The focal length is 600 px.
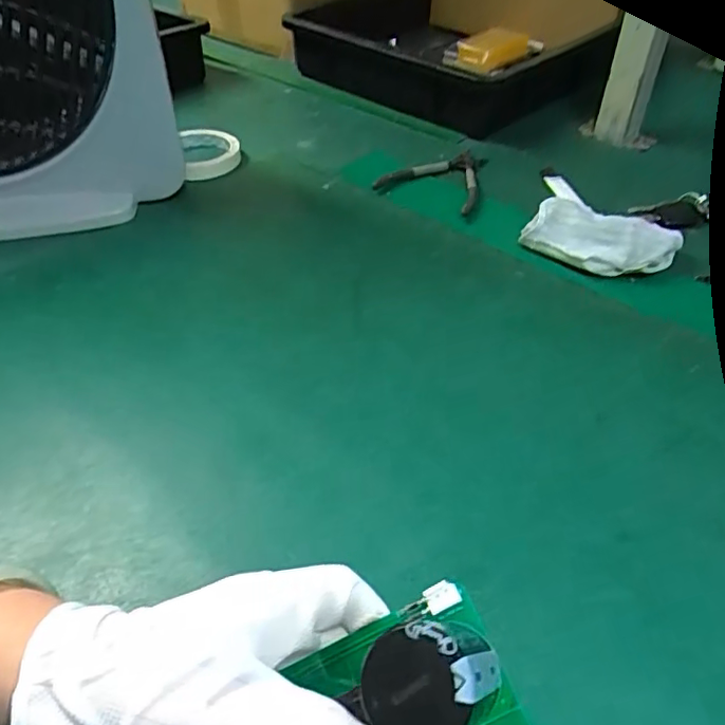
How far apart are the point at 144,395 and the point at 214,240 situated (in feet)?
0.622

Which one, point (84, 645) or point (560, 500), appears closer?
point (84, 645)

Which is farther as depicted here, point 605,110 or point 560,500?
point 605,110

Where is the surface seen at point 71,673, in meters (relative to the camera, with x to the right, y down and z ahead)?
(-0.108, 0.116, 0.223)

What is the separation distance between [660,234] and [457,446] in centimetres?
29.0

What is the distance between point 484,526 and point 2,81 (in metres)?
0.509

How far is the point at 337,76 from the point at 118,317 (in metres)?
0.581

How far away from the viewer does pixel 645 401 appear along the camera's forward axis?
0.419 metres

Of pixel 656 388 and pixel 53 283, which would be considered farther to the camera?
pixel 53 283

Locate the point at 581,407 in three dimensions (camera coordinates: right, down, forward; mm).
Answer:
(150, 31, 411)

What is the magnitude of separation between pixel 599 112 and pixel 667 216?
189 millimetres

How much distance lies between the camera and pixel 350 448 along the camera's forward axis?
37.9 centimetres

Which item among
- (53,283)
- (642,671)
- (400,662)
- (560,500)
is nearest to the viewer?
(400,662)

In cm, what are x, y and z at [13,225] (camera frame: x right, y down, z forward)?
(-33.0, -12.9, 56.8)

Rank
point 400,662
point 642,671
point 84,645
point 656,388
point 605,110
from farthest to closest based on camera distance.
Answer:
point 605,110
point 656,388
point 642,671
point 84,645
point 400,662

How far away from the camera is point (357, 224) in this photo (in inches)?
22.54

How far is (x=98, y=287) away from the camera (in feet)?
1.664

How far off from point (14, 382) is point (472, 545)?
0.341 meters

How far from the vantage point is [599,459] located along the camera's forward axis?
14.98 inches

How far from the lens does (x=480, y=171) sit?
660mm

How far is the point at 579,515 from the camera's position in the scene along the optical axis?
0.350m

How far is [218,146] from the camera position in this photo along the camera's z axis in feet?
2.245

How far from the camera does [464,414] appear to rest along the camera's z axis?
395 millimetres
